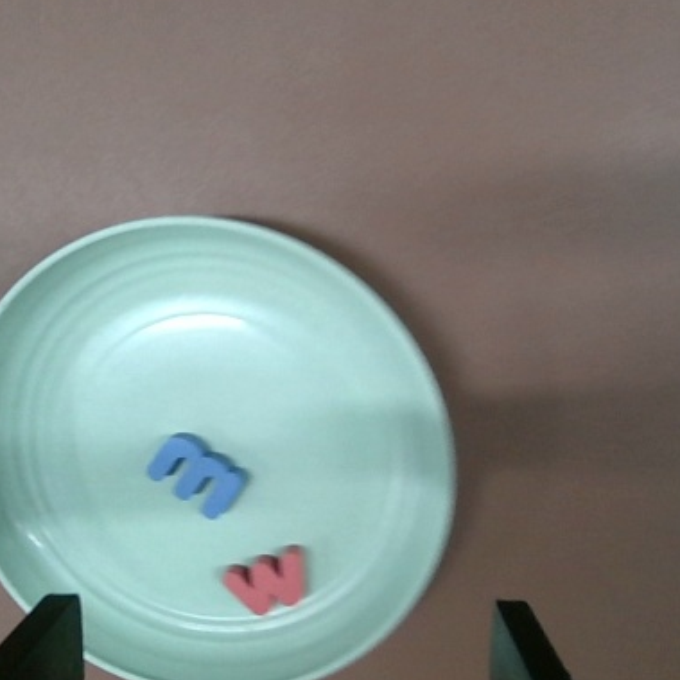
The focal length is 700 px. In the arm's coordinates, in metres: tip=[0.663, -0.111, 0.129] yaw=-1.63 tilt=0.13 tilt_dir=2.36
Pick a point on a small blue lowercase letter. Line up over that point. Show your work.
Small blue lowercase letter: at (198, 472)
Going straight down, the gripper lands at: (334, 464)
Error right in the picture ≈ -0.056 m
Error up in the picture ≈ -0.002 m
Picture right, in the arm's axes = (cos(yaw), sin(yaw)) = (cos(-1.63), sin(-1.63)) = (-0.059, -0.998)
Picture up, in the arm's axes = (-sin(yaw), cos(yaw)) = (0.998, -0.059)
Move = error right * picture right + error up * picture up = -0.056 * (-0.059, -0.998) + (-0.002) * (0.998, -0.059) = (0.001, 0.056) m
Target = tip + move = (0.663, -0.111) + (0.001, 0.056) = (0.664, -0.055) m
Length of the move = sqrt(0.001^2 + 0.056^2) = 0.056 m
Already lined up (within 0.02 m)? 0.056 >= 0.02, so no
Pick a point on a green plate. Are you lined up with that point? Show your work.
Green plate: at (22, 383)
Going straight down, the gripper lands at: (334, 464)
Error right in the picture ≈ -0.127 m
Error up in the picture ≈ 0.037 m
Picture right, in the arm's axes = (cos(yaw), sin(yaw)) = (cos(-1.63), sin(-1.63)) = (-0.059, -0.998)
Picture up, in the arm's axes = (-sin(yaw), cos(yaw)) = (0.998, -0.059)
Move = error right * picture right + error up * picture up = -0.127 * (-0.059, -0.998) + 0.037 * (0.998, -0.059) = (0.044, 0.125) m
Target = tip + move = (0.663, -0.111) + (0.044, 0.125) = (0.707, 0.014) m
Length of the move = sqrt(0.044^2 + 0.125^2) = 0.133 m
Lined up (within 0.02 m)? 0.133 >= 0.02, so no
